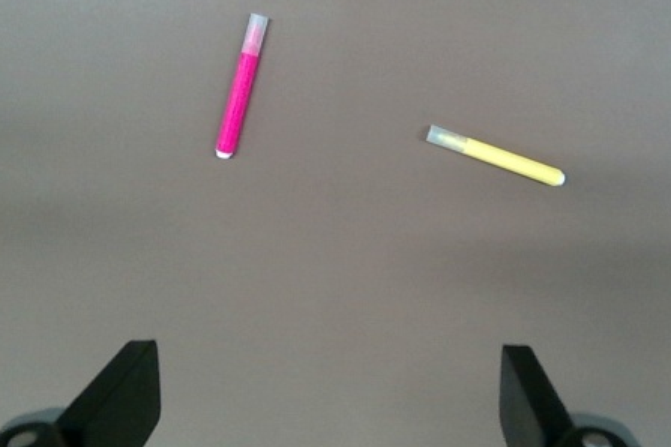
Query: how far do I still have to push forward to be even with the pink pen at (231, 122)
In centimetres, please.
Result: Approximately 36.5 centimetres.
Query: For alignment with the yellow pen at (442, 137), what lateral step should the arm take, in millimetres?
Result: 76 millimetres right.
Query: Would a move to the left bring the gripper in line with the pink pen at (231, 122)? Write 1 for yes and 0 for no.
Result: 1
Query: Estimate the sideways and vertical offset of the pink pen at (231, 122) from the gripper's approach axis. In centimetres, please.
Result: 11.4 centimetres left / 4.0 centimetres up.
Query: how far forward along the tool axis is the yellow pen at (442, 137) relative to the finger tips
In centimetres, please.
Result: Approximately 37.1 centimetres.
